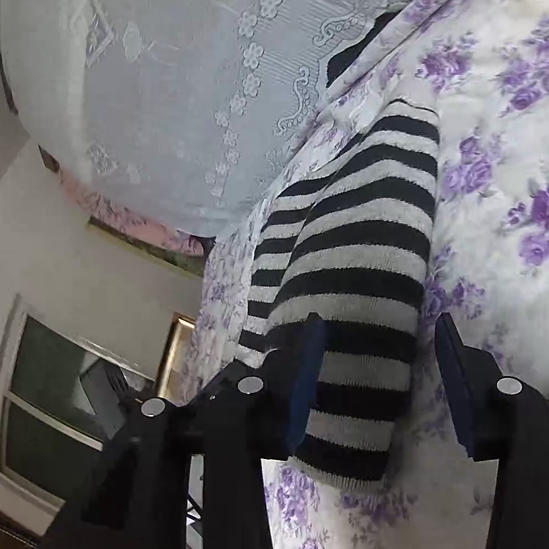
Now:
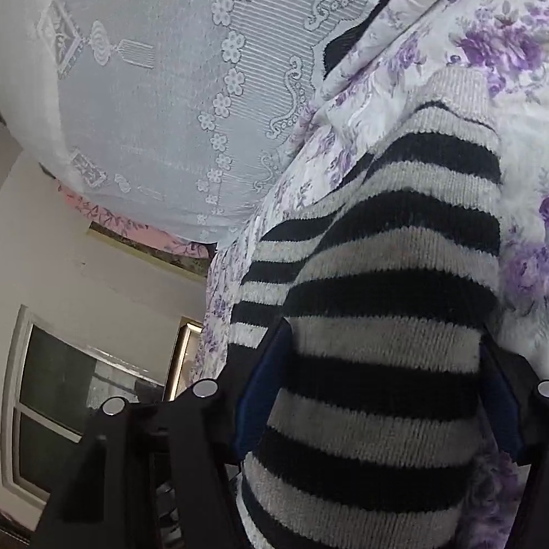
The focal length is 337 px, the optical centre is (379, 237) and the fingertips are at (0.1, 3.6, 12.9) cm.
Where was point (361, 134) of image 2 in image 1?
[359, 122]
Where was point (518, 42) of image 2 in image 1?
[454, 59]
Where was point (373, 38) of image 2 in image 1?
[368, 56]
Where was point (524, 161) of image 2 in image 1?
[452, 126]
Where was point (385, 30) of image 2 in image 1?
[377, 51]
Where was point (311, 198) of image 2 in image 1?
[317, 169]
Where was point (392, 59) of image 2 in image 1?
[382, 71]
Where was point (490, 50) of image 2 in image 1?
[440, 65]
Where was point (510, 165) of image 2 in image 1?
[444, 129]
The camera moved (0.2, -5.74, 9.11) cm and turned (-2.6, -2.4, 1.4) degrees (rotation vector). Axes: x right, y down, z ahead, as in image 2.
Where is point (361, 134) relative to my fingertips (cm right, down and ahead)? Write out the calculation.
In image 1: (359, 122)
Lens distortion: too large to triangulate
Estimated depth ≈ 23.0 cm
Right of the camera ≈ -1.3 cm
Down from the camera ≈ -7.2 cm
From the fingertips = (right, down, depth) - fingertips = (-1.3, -7.2, 23.0) - (0.1, 3.6, 12.9) = (-1.4, -10.8, 10.1) cm
Between the fingers? no
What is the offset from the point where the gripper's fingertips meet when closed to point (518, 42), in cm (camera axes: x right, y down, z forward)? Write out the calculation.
In image 1: (454, 59)
Lens distortion: too large to triangulate
Estimated depth ≈ 11.3 cm
Right of the camera ≈ 5.7 cm
Down from the camera ≈ -8.0 cm
From the fingertips = (right, down, depth) - fingertips = (5.7, -8.0, 11.3) - (0.1, 3.6, 12.9) = (5.6, -11.6, -1.6) cm
Between the fingers? no
